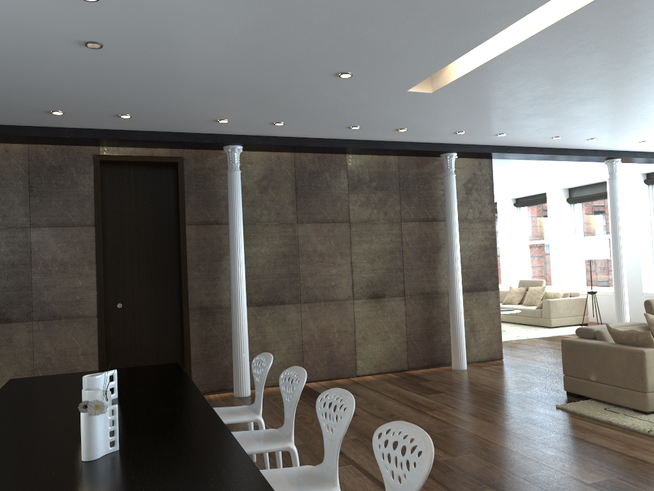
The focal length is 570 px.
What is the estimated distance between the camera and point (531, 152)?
795 cm

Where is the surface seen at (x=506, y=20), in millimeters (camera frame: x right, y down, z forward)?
(1169, -1465, 3697)

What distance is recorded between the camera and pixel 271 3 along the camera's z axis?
3315mm

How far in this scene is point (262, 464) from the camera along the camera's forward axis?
4207mm

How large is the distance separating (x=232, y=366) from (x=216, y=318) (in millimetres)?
607

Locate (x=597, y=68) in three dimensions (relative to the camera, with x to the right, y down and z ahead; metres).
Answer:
(2.25, -1.48, 4.72)

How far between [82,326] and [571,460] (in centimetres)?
498

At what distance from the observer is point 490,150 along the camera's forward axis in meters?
7.71

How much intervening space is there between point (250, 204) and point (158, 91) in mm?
2310

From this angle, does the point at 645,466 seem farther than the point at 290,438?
Yes

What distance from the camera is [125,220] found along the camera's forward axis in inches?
262

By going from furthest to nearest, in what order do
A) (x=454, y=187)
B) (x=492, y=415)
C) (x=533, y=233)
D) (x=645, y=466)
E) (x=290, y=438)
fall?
(x=533, y=233) > (x=454, y=187) > (x=492, y=415) > (x=645, y=466) > (x=290, y=438)

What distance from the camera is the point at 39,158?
6.14 meters

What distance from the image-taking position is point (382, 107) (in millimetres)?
5606

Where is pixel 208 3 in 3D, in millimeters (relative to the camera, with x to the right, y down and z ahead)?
(-686, -1400, 3281)

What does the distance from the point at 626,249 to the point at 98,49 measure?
10.7 metres

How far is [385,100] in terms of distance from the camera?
539cm

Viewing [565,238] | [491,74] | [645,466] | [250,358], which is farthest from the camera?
[565,238]

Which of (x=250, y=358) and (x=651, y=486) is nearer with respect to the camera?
(x=651, y=486)

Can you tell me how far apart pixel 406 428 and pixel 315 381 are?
5.11 metres

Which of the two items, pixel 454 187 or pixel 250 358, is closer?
pixel 250 358

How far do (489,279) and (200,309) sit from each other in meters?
4.09

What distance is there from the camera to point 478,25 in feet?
12.3
